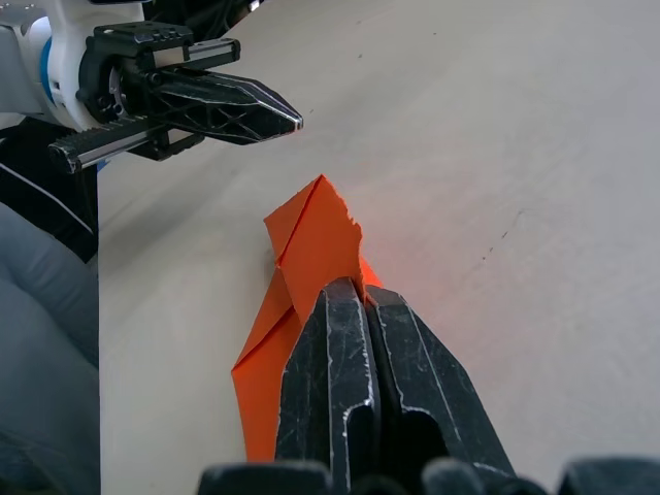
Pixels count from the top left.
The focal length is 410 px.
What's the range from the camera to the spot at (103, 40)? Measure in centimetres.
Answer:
Roughly 17.9 cm.
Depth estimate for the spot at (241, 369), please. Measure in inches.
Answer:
Estimated at 6.0 in.
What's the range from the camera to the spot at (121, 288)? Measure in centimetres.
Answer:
Somewhere near 23.6 cm.
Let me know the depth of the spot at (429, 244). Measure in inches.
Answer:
Roughly 6.5 in.
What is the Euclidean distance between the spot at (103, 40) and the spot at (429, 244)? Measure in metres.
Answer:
Looks like 0.171 m.
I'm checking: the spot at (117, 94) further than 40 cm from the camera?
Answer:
No
